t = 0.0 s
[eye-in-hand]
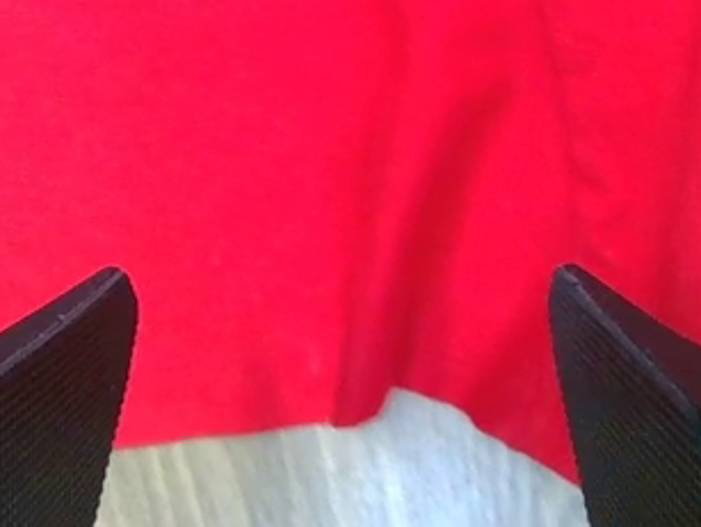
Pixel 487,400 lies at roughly 21 centimeters from the camera.
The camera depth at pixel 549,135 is 20 centimeters.
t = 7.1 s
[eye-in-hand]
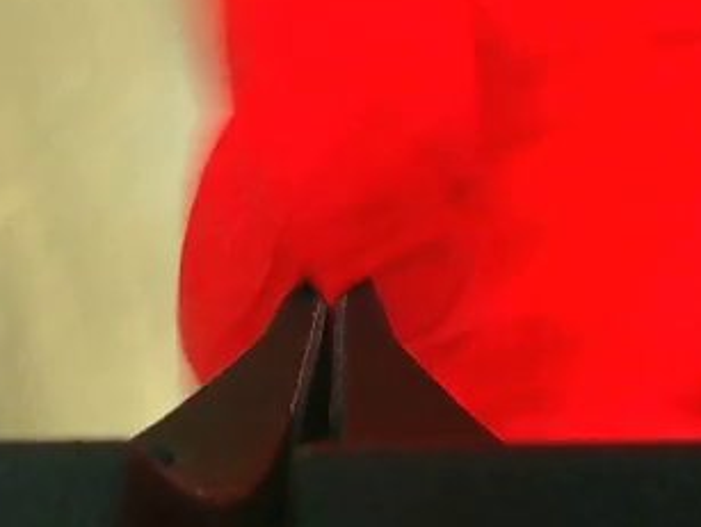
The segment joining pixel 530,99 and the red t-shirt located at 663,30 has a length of 3 centimeters.
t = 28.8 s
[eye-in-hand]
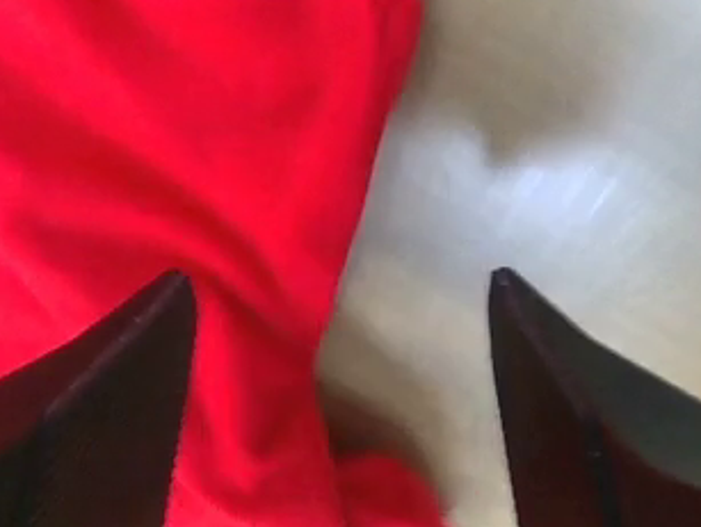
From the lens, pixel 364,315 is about 19 centimeters away.
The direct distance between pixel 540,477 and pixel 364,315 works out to 8 centimeters.
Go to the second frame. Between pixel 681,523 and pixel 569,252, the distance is 18 centimeters.
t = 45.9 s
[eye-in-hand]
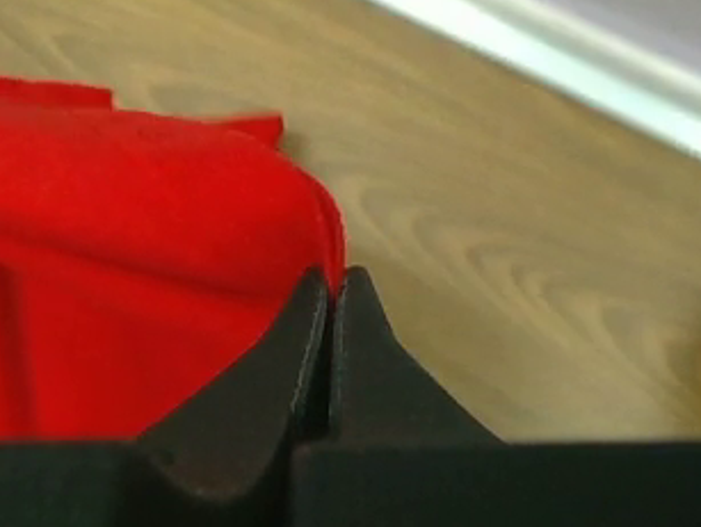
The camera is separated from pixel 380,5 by 32 centimeters.
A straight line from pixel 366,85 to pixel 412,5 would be 3 centimeters long.
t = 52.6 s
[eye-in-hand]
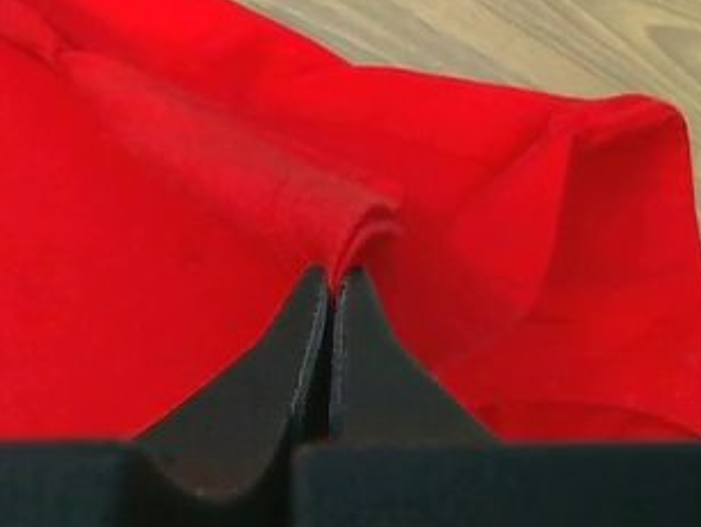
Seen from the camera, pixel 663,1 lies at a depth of 34 centimeters.
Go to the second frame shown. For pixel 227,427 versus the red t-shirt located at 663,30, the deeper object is the red t-shirt located at 663,30.
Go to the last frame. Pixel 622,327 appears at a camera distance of 32 centimeters.
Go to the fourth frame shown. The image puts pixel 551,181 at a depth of 30 centimeters.
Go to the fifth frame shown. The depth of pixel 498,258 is 33 centimeters.
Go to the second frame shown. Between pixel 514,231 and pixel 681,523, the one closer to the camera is pixel 681,523.
